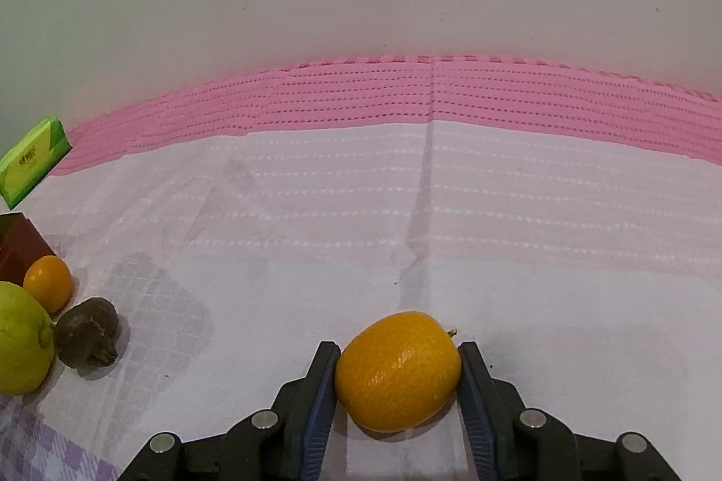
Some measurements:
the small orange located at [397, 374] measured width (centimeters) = 3.8
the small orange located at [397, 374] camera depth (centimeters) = 9.5
